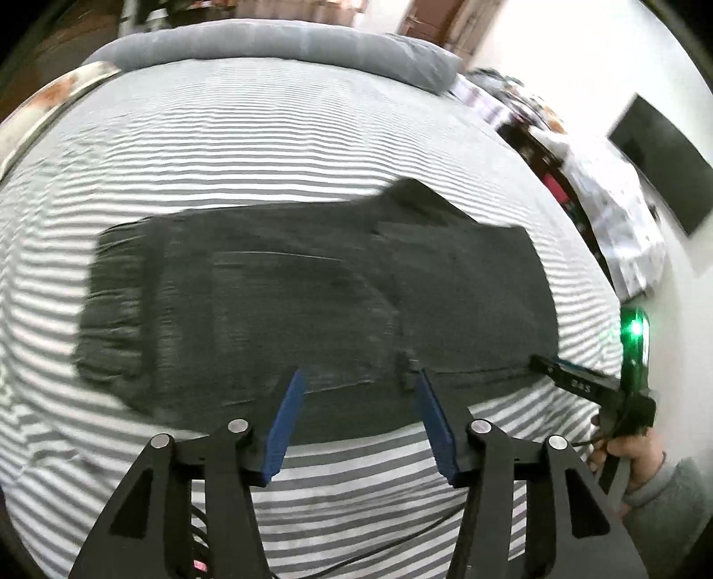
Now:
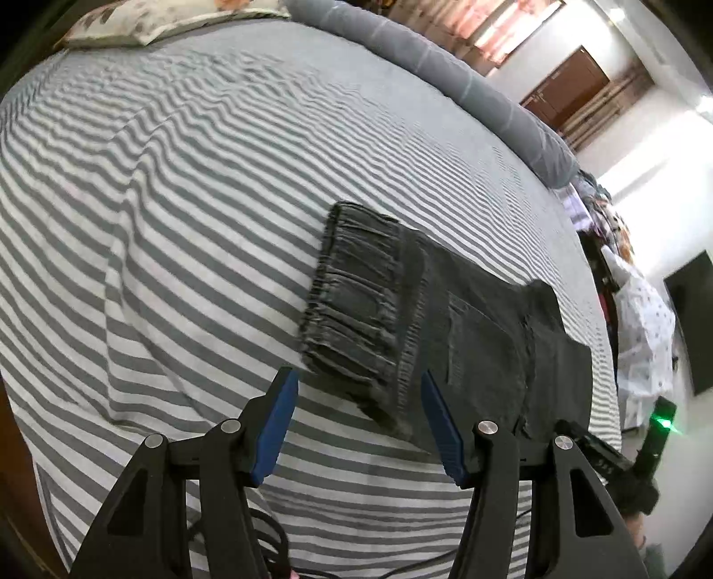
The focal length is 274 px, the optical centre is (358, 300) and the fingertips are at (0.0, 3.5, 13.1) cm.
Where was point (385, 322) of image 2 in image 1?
[127, 319]
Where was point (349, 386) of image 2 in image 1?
[103, 388]
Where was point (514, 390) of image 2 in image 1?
[371, 323]
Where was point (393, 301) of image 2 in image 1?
[135, 296]
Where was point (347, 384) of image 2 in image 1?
[101, 386]
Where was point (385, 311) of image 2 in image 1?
[125, 309]
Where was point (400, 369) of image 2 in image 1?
[160, 356]
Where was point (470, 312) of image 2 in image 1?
[256, 259]
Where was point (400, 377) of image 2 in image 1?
[162, 365]
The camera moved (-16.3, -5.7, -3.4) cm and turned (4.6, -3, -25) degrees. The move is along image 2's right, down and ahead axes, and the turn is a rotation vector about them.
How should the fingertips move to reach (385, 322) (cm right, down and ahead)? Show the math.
In image 1: (127, 319)
Lens distortion: too large to triangulate
Estimated depth ≈ 18.1 cm
Right of the camera = (x - centre x) × depth / focal length = (385 - 358) × 18.1 / 274 = 1.8 cm
Down from the camera = (y - centre y) × depth / focal length = (322 - 300) × 18.1 / 274 = 1.5 cm
Offset = (right, down, depth) - fingertips = (1.8, 1.5, 18.1) - (0.0, 3.5, 13.1) = (1.8, -2.0, 5.0) cm
Between the fingers? no
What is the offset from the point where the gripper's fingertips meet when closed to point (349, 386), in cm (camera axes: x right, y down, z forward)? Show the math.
In image 1: (103, 388)
Lens distortion: too large to triangulate
Estimated depth ≈ 15.5 cm
Right of the camera ≈ -0.5 cm
Down from the camera ≈ 5.1 cm
Offset = (right, down, depth) - fingertips = (-0.5, 5.1, 15.5) - (0.0, 3.5, 13.1) = (-0.5, 1.6, 2.4) cm
Between the fingers? no
